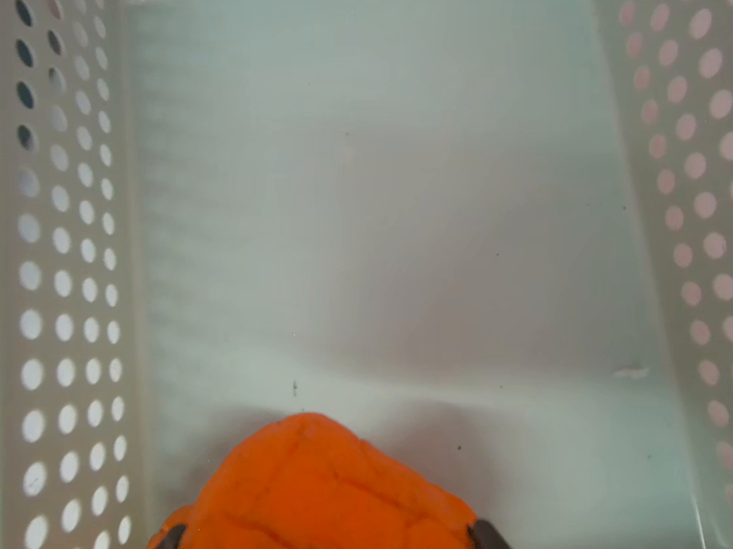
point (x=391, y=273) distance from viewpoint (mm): 205
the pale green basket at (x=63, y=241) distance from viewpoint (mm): 155
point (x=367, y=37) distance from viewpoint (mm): 224
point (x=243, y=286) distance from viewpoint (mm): 201
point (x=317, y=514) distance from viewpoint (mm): 71
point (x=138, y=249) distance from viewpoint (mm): 199
